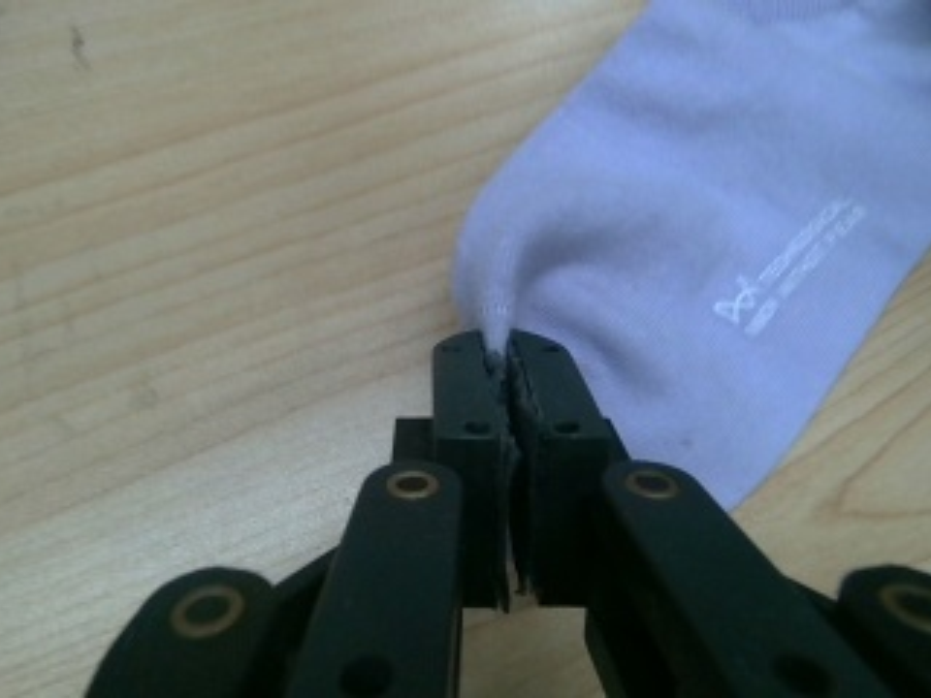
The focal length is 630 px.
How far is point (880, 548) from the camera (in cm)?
11.6
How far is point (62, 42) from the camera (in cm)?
16.2
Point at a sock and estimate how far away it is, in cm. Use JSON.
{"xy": [702, 225], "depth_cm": 12.4}
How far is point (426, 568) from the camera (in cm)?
5.8
